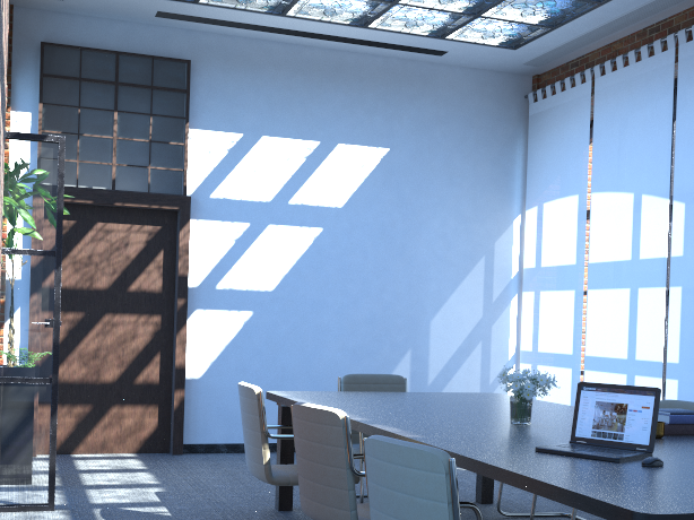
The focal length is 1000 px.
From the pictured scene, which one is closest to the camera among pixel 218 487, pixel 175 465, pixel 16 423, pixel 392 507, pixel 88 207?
pixel 392 507

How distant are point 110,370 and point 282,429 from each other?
3106 millimetres

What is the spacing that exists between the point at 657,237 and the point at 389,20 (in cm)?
306

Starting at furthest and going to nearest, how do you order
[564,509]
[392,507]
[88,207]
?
[88,207] > [564,509] > [392,507]

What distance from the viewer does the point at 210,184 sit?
969 centimetres

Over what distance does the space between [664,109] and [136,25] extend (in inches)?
190

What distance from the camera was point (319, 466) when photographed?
4.59 metres

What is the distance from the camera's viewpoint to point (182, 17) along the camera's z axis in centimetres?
1019

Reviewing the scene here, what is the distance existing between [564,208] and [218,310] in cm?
352

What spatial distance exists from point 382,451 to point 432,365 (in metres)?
6.99

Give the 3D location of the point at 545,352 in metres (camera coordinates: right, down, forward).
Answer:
(2.01, 0.93, 10.02)

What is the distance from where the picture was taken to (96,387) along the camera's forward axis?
30.6 ft

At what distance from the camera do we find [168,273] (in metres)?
9.58

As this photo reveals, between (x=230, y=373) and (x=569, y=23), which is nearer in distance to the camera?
(x=569, y=23)

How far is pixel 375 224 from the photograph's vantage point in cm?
1019

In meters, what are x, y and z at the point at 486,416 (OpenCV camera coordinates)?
(0.78, 0.87, 5.53)

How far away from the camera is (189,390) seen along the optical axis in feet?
31.3

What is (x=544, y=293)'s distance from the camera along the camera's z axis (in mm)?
10125

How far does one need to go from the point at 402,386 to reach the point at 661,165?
9.64ft

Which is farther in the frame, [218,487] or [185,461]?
[185,461]

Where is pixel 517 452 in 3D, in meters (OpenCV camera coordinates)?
(0.69, 0.78, 3.97)

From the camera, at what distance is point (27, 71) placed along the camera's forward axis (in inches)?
363

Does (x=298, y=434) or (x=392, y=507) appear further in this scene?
(x=298, y=434)
